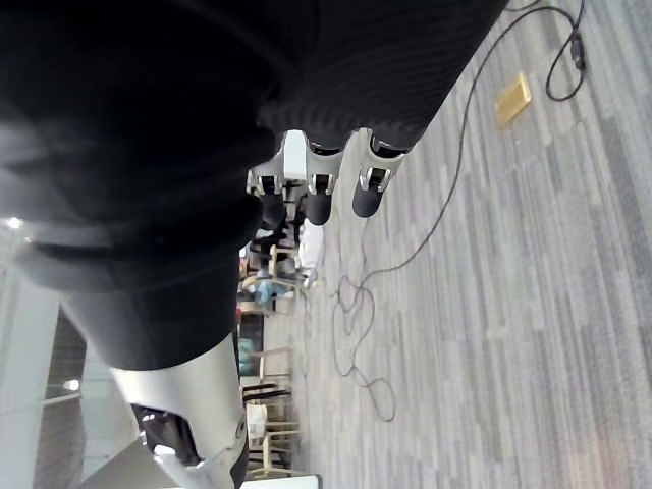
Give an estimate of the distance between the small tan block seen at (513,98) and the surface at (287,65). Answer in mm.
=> Approximately 1007mm.
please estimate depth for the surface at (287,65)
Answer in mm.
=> The surface at (287,65) sits about 57mm away.
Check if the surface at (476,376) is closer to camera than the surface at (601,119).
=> nope
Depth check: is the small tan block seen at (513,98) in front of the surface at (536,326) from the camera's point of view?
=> nope
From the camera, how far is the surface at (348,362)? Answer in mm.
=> That's 1973mm.
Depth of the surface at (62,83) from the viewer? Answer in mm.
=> Roughly 38mm.
